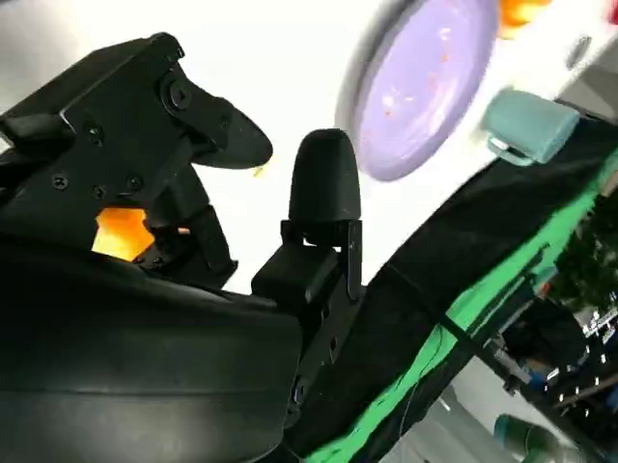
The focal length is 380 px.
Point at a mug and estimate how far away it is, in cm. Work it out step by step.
Location: (528, 125)
Edge pixels: (485, 116), (564, 143)
Apparent size = sqrt((564 - 485)^2 + (143 - 116)^2) = 83 px
True size: about 12.0 cm
Distance = focal length * true size / apparent size = 380 * 12.0 / 83 = 54.9 cm
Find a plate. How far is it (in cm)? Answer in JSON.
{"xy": [416, 86], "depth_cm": 37.7}
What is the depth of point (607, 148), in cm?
94.3
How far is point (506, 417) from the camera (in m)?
1.228
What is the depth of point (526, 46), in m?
0.496
